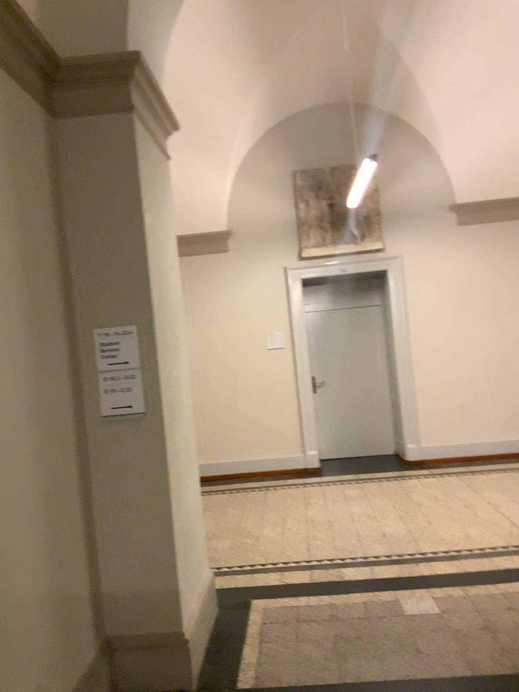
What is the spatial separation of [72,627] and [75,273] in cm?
157

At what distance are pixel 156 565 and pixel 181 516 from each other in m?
0.28

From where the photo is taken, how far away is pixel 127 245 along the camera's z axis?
2.77 meters

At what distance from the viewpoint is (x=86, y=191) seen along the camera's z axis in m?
2.75

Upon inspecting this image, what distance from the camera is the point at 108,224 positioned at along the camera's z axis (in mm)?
2775

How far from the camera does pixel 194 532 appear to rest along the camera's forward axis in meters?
2.99

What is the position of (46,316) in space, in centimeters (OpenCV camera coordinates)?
(-90, -9, 244)

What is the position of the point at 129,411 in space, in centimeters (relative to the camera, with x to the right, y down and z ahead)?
(-62, 35, 275)

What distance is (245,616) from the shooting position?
3.34 metres

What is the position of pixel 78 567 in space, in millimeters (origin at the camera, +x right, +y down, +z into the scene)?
(-792, 1008, 2520)

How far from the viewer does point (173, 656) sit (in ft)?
8.82

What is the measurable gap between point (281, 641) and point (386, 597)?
0.77m

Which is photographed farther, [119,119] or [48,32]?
[119,119]

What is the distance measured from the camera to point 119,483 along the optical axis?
2750 mm

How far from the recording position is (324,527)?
4.64m

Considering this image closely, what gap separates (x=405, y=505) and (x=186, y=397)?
2621 millimetres

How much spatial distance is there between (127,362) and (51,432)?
52 cm

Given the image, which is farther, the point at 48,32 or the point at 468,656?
the point at 468,656

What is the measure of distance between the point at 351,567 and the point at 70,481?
7.25 ft

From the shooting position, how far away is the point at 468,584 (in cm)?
350
